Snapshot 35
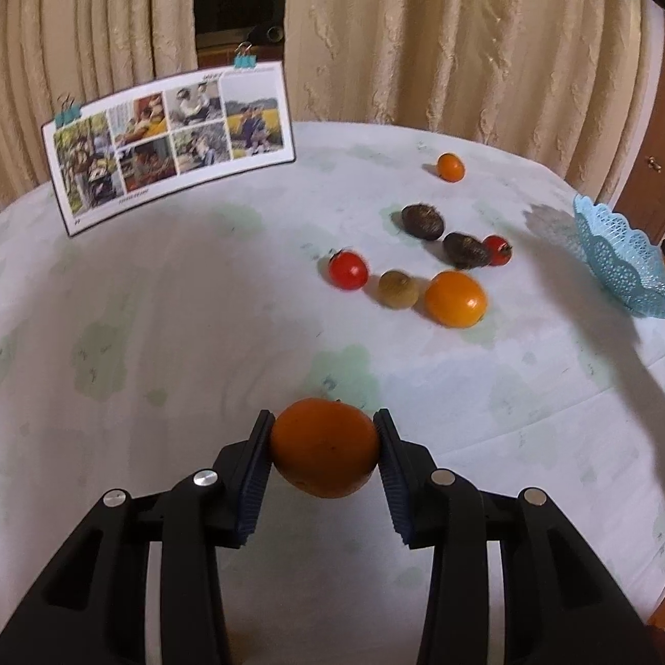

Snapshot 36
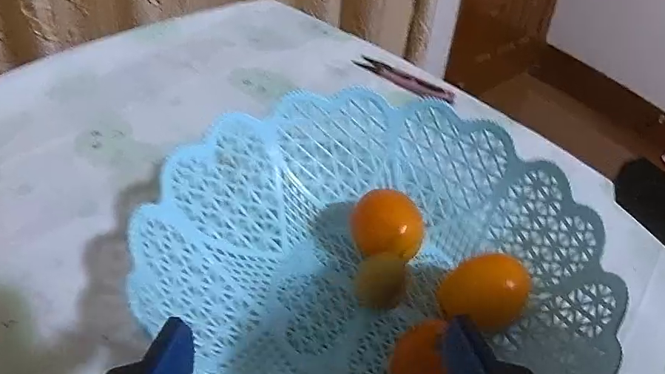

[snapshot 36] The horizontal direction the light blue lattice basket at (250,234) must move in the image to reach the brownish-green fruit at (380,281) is right.
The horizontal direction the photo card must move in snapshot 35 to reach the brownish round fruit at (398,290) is right.
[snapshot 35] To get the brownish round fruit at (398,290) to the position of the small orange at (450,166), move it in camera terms 115 millimeters to the right, 189 millimeters up and 143 millimeters forward.
